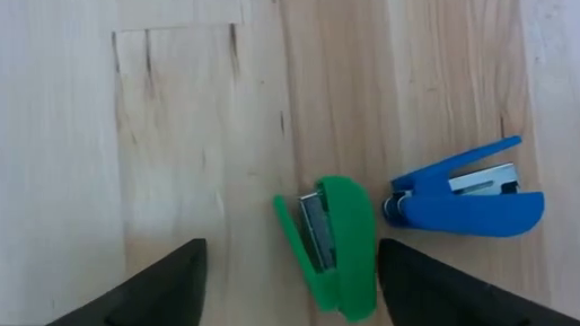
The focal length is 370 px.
### What lateral offset do the fingertips have to make up to be aligned with the small blue stapler at pixel (468, 199) in m? Number only. Positive means left.
-0.046

### how far should the hand go to the side and up or down to be in front of the small green stapler at pixel (333, 246)
[m] Number only. Use signs: + is left and up.
[-0.009, +0.007]

### In the wrist camera image, does the gripper need to move up or down to point straight at the small blue stapler at pixel (468, 199)?
up

